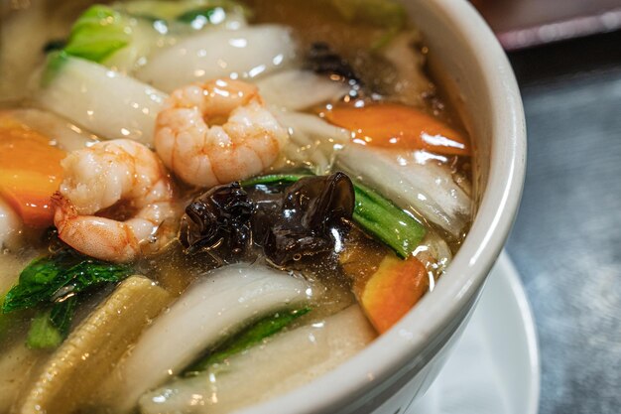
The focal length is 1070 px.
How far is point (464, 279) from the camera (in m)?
0.240
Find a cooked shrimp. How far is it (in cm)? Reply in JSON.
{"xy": [214, 139], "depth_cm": 29.0}
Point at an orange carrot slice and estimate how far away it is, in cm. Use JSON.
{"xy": [399, 128], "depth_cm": 31.3}
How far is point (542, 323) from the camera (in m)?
0.360
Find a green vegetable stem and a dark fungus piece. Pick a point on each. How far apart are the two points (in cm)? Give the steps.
Green vegetable stem: pixel (368, 213), depth ~ 28.9 cm
Dark fungus piece: pixel (309, 218), depth ~ 28.2 cm
Difference in the image plane ~ 1.6 cm
Depth difference = 28.9 - 28.2 = 0.7 cm
Straight-line distance = sqrt(difference in the image plane**2 + depth difference**2) = sqrt(1.6**2 + 0.7**2) = 1.7 cm
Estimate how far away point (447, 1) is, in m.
0.307
